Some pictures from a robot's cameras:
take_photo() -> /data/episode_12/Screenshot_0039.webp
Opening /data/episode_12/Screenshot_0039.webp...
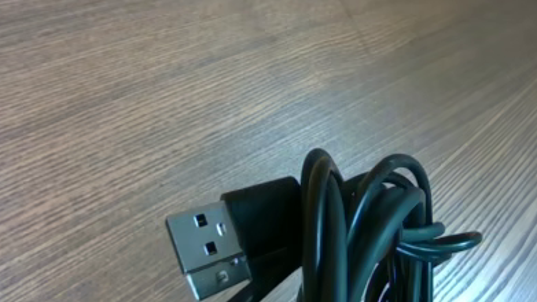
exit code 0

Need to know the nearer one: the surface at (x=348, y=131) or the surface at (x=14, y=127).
surface at (x=14, y=127)
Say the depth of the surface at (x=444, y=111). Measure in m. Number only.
0.440
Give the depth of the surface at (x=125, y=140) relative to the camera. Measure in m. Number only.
0.287
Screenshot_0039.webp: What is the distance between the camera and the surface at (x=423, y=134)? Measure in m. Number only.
0.415
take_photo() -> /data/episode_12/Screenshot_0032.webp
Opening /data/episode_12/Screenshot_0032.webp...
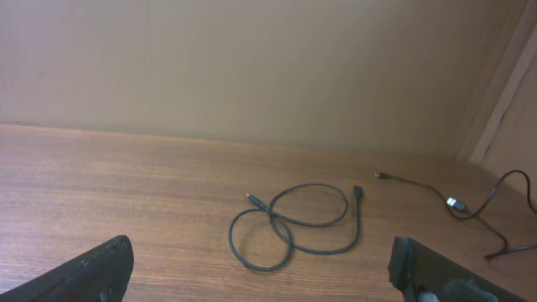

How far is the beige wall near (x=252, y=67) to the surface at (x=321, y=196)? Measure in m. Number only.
0.304
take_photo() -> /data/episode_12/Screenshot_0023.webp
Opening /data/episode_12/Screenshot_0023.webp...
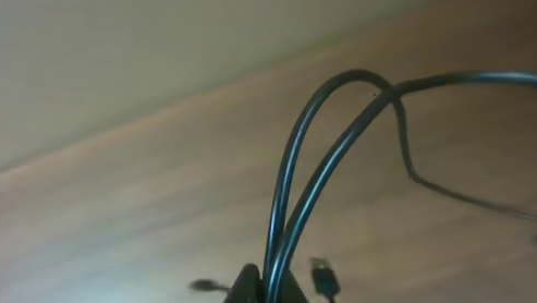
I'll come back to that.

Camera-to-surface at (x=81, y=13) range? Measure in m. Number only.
0.478
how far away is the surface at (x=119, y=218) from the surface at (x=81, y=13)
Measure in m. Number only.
0.293
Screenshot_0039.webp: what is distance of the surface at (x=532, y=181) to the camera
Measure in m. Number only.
0.481
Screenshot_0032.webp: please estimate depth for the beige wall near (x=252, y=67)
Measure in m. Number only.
0.579
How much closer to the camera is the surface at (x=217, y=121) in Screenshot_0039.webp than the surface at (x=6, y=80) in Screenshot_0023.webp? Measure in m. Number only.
0.214
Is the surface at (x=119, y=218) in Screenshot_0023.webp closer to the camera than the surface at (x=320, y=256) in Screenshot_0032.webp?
no
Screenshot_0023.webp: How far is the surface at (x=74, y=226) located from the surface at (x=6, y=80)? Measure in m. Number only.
0.247
